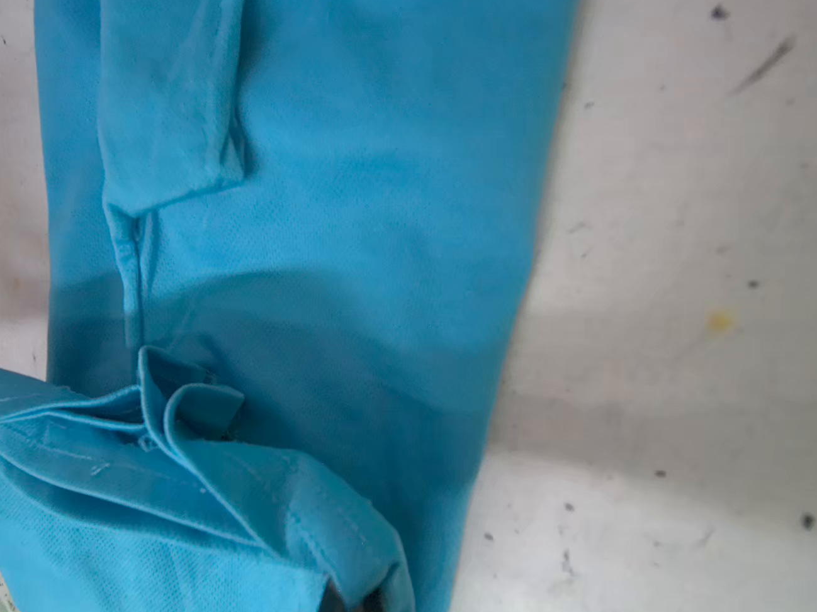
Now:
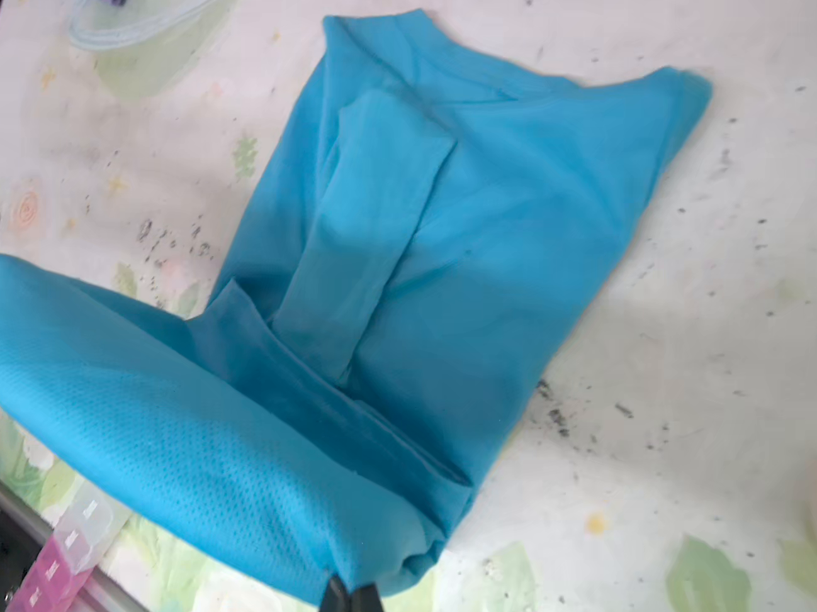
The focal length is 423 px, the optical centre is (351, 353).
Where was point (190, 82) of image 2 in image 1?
out of view
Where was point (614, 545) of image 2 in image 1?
out of view
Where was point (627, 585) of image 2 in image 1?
out of view
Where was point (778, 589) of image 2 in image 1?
out of view
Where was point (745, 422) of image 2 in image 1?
out of view
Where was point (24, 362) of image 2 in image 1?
out of view
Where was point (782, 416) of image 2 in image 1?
out of view
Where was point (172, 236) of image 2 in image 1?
out of view
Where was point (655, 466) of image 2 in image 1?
out of view
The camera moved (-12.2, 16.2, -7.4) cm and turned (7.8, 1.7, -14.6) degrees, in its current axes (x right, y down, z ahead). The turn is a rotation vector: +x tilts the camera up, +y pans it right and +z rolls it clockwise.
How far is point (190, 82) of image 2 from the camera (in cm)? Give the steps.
Same point in image 1: out of view, so can't triangulate
Depth: about 33.8 cm
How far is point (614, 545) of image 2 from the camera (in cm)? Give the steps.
Same point in image 1: out of view, so can't triangulate
Depth: about 18.5 cm
